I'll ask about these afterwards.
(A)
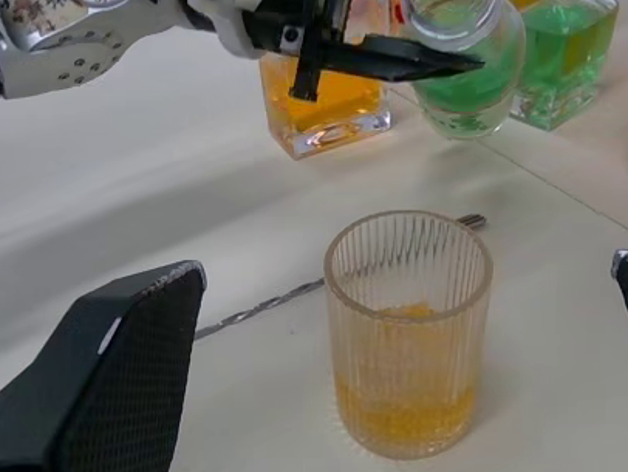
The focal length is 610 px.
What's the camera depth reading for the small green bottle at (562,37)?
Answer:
about 45.1 centimetres
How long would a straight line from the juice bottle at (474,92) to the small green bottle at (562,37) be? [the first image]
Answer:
about 17.3 centimetres
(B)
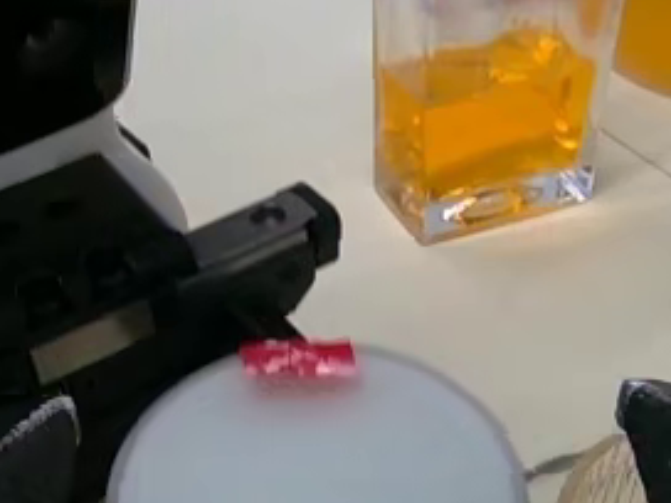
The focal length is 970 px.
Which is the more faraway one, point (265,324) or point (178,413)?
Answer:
point (265,324)
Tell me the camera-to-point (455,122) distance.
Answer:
about 41.7 centimetres
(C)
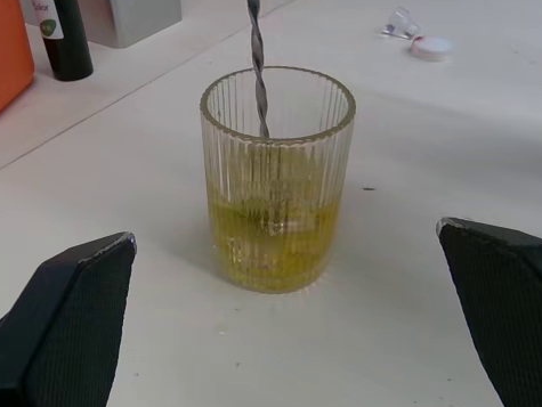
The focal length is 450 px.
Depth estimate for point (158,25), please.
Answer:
about 48.9 centimetres
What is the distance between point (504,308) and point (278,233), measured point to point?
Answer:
about 13.7 centimetres
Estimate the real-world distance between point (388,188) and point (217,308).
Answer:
about 13.9 centimetres
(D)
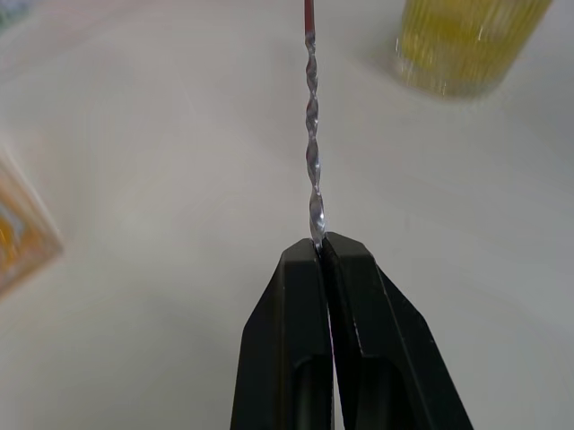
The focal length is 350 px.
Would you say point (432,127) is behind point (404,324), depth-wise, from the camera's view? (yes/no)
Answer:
yes
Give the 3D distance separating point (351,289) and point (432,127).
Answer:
about 15.2 centimetres
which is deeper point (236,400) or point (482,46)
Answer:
point (482,46)
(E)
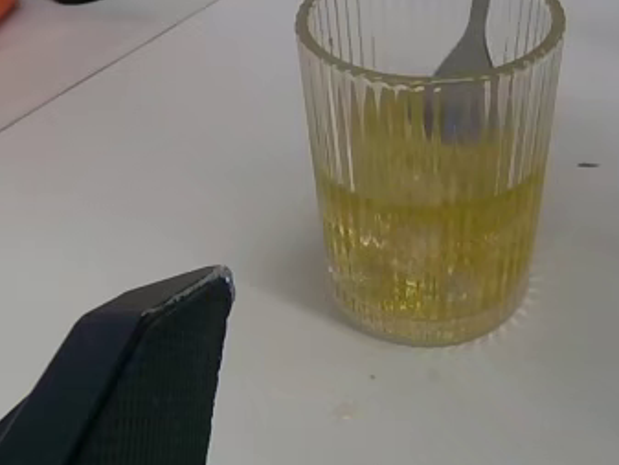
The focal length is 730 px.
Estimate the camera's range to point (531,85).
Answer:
about 17.0 centimetres
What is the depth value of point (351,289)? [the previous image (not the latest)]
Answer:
about 6.8 centimetres
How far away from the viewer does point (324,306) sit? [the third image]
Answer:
about 22.8 centimetres
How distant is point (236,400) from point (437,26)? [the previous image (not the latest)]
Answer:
about 19.3 centimetres
